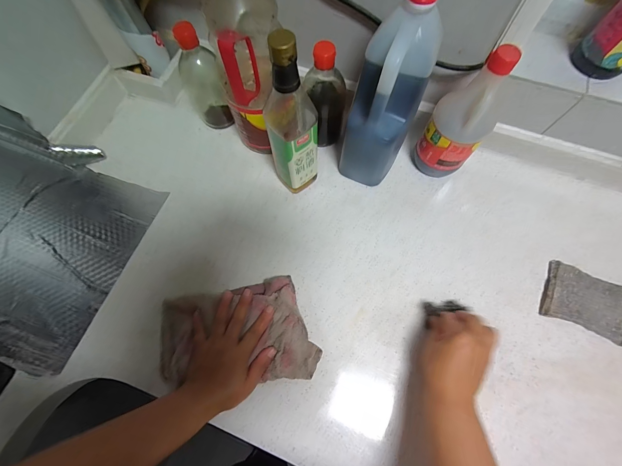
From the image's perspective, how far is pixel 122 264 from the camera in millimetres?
478

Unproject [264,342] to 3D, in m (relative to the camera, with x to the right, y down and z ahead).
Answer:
(-0.068, 0.160, 0.410)

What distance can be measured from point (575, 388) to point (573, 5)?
1.852 ft

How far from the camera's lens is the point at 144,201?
20.43 inches

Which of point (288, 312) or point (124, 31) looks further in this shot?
point (124, 31)

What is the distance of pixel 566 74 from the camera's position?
0.42 meters

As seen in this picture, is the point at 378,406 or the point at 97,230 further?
the point at 97,230

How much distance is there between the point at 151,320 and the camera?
1.489ft

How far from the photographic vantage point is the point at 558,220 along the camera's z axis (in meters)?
0.49

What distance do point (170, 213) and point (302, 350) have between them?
0.33 m

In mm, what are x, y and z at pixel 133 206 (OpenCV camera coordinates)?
(-326, -48, 515)

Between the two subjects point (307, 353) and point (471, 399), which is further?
point (307, 353)

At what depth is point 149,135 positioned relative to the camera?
56.9 centimetres

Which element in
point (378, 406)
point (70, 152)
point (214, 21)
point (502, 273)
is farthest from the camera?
point (70, 152)

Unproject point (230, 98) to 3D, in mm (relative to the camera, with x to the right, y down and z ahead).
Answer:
(-124, -206, 430)

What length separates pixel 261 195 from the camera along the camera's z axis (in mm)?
509

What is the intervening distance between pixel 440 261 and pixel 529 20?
0.34m

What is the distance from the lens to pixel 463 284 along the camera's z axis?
1.503ft

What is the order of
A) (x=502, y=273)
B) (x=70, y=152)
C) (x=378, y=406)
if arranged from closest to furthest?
(x=378, y=406)
(x=502, y=273)
(x=70, y=152)

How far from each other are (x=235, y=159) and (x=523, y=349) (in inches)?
22.57

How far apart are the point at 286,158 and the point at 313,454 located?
1.360 ft

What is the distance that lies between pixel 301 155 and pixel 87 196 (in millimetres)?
433

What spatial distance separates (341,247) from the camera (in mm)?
478
